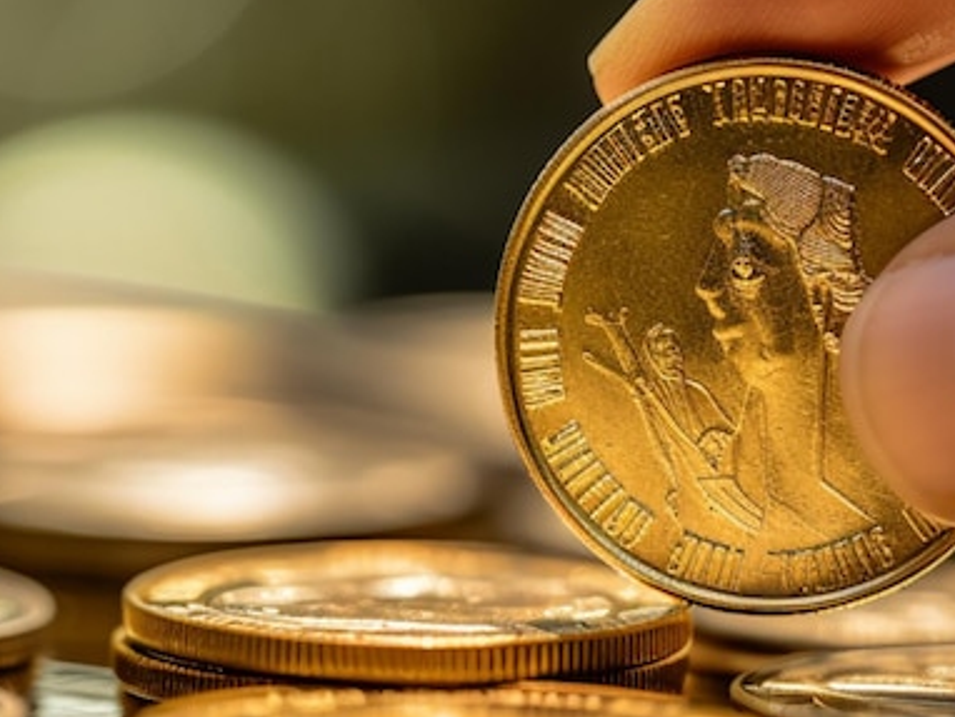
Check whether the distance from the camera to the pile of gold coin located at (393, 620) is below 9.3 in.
Yes

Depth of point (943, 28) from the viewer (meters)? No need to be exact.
About 0.18 m

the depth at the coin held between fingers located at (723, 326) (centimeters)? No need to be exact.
About 16 cm

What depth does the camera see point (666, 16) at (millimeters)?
About 173 mm

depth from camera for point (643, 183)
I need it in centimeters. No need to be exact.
About 16 cm

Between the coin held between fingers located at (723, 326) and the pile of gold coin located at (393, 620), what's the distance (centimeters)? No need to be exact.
About 2 cm

